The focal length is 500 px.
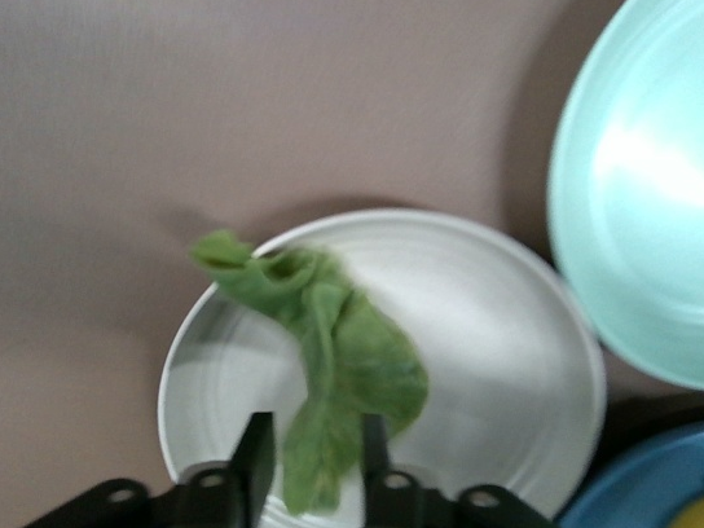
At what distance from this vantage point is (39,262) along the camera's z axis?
22.3cm

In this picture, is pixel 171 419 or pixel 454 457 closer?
pixel 171 419

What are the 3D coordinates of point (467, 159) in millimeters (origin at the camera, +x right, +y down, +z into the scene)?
(50, -45, 218)

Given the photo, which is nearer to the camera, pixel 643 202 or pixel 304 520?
pixel 643 202

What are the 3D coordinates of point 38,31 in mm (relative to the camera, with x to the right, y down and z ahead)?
(-124, -92, 196)

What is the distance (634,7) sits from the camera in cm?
17.8

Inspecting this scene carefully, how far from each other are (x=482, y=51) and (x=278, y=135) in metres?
0.09

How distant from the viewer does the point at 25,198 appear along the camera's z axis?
0.703ft

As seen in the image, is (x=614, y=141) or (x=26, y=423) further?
(x=26, y=423)

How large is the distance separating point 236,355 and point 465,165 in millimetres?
132

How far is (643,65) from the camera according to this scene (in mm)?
200

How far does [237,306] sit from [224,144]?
69 mm

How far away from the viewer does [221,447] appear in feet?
0.78

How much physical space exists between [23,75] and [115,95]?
36mm

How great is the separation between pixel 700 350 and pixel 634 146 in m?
0.10

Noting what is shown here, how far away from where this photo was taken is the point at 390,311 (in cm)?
22.6

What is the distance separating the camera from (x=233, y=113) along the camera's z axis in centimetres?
20.8

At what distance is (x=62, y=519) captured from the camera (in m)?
0.10

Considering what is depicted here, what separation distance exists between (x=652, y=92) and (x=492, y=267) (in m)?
0.10

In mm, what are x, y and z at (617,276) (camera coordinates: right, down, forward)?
(118, 5, 223)

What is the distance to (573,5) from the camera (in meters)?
0.20

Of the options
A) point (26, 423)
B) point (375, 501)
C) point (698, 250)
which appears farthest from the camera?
point (26, 423)

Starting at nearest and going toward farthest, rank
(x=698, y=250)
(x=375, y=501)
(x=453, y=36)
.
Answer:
(x=375, y=501) < (x=453, y=36) < (x=698, y=250)
